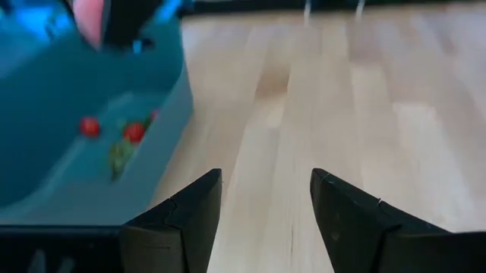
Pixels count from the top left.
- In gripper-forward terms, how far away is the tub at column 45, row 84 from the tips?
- 221 millimetres.
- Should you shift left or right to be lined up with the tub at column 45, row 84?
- Left.
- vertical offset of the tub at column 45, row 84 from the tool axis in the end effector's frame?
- Up 14 millimetres.
